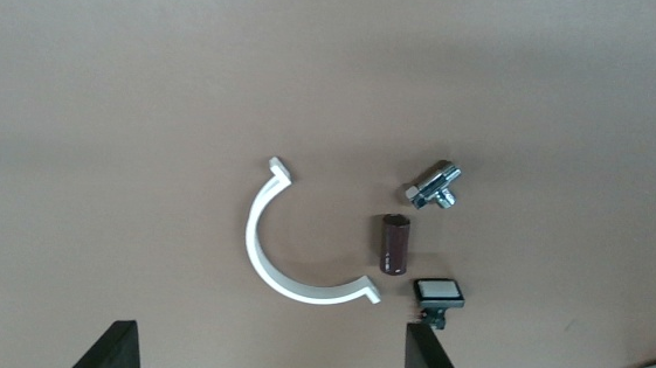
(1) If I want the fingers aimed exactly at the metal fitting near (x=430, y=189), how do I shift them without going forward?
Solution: right 14.3 cm / up 2.3 cm
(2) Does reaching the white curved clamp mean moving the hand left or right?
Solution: right
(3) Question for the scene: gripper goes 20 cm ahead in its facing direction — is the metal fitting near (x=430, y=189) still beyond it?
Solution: yep
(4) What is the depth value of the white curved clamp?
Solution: 51.3 cm
